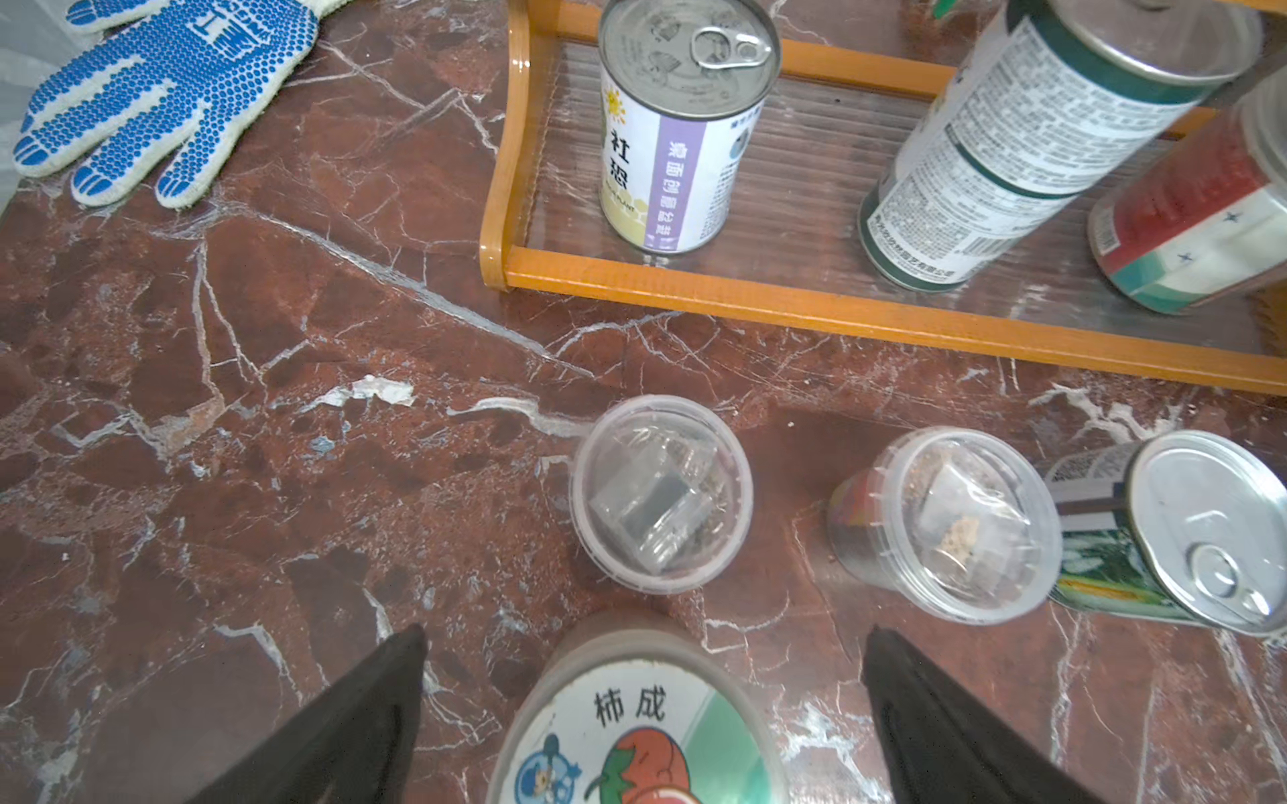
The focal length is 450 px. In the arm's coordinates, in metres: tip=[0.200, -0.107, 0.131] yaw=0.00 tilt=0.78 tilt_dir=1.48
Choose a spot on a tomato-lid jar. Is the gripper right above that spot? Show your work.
Tomato-lid jar: pixel (641, 731)
Spot straight below the gripper: (616, 597)
Error right in the picture ≈ 0.004 m
Error up in the picture ≈ -0.026 m
Picture right, in the arm's axes = (cos(yaw), sin(yaw)) = (cos(0.00), sin(0.00)) = (1.000, 0.000)
Picture up, in the arm's axes = (-sin(yaw), cos(yaw)) = (0.000, 1.000)
Move = error right × picture right + error up × picture up = 0.004 × (1.000, 0.000) + (-0.026) × (0.000, 1.000) = (0.004, -0.026) m
New position = tip + move = (0.200, -0.107) + (0.004, -0.026) = (0.204, -0.133) m
Length of the move = √(0.004² + (-0.026)²) = 0.026 m
Lined up (within 0.02 m)? 0.026 ≥ 0.02, so no
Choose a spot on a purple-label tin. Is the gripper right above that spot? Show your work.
Purple-label tin: pixel (679, 132)
Spot straight below the gripper: (616, 597)
Error right in the picture ≈ 0.018 m
Error up in the picture ≈ 0.166 m
Picture right, in the arm's axes = (cos(yaw), sin(yaw)) = (cos(0.00), sin(0.00)) = (1.000, 0.000)
Picture up, in the arm's axes = (-sin(yaw), cos(yaw)) = (0.000, 1.000)
Move = error right × picture right + error up × picture up = 0.018 × (1.000, 0.000) + 0.166 × (0.000, 1.000) = (0.018, 0.166) m
New position = tip + move = (0.200, -0.107) + (0.018, 0.166) = (0.218, 0.059) m
Length of the move = √(0.018² + 0.166²) = 0.167 m
Lined up (within 0.02 m)? 0.167 ≥ 0.02, so no
